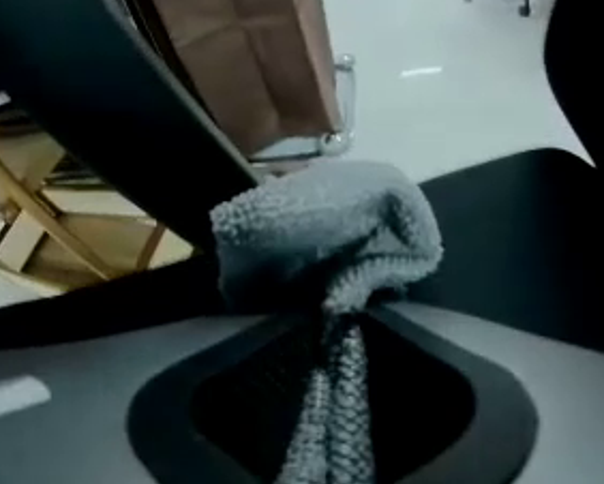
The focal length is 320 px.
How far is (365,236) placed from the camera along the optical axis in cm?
10.9

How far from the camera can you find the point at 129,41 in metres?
0.103

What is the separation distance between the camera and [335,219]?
0.105m

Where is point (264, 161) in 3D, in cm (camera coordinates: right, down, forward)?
(-9.1, -18.5, 75.4)

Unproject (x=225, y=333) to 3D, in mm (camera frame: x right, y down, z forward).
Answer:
(-21, 25, 93)

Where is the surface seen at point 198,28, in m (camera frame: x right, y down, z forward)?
(-0.197, -0.360, 0.480)

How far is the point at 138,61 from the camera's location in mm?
110

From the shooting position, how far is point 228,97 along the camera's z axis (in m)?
0.612

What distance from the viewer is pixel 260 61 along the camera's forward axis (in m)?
0.558

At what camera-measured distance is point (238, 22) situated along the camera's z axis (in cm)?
48.6

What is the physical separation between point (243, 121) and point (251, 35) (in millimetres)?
198

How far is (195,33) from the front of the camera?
0.486m

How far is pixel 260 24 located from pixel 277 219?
535mm

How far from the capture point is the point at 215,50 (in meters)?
0.522
